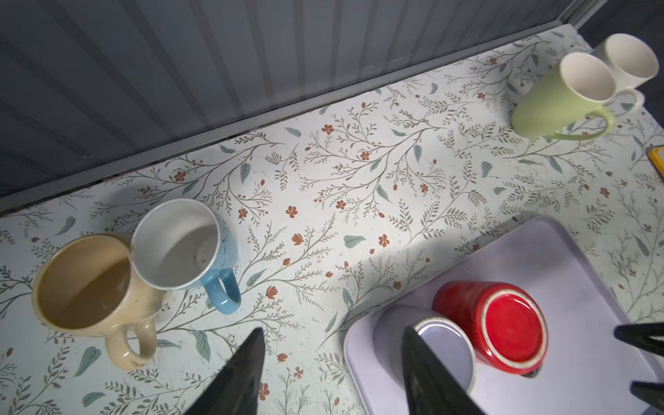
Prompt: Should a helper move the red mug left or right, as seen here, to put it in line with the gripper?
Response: Left

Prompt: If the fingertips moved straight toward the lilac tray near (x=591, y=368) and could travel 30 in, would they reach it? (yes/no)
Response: Yes

